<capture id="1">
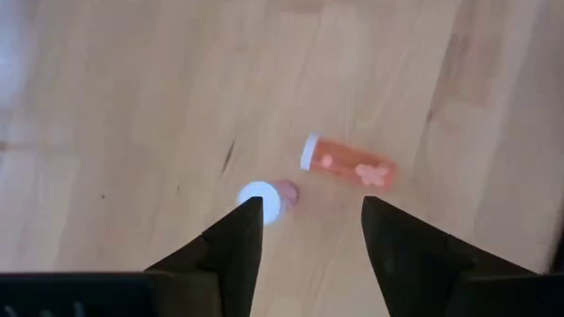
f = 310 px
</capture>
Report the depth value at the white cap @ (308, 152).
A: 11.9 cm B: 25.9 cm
B: 25.9 cm
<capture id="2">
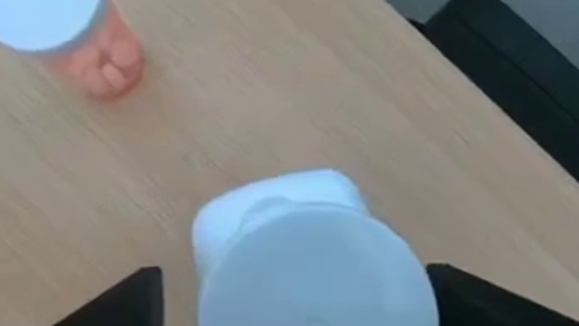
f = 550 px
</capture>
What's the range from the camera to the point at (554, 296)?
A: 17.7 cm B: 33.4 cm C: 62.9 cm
A: 17.7 cm
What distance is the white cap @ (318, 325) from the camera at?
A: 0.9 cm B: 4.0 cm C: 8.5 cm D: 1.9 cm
C: 8.5 cm
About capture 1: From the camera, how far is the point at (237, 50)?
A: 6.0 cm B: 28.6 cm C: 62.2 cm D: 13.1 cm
B: 28.6 cm
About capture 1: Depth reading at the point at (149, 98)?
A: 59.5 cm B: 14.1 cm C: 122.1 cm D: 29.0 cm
D: 29.0 cm
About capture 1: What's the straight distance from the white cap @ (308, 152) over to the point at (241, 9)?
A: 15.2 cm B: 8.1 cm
A: 15.2 cm
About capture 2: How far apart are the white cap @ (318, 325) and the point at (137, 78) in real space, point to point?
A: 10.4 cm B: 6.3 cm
A: 10.4 cm
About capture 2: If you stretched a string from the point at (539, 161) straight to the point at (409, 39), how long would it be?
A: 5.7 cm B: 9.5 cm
A: 5.7 cm
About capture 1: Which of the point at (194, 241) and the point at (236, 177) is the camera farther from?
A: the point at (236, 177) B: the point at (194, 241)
A: the point at (236, 177)
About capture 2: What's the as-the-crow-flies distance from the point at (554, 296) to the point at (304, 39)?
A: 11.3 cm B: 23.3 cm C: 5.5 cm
A: 11.3 cm
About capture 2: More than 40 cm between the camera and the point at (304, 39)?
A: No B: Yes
A: No
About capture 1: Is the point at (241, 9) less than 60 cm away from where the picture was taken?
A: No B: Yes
B: Yes
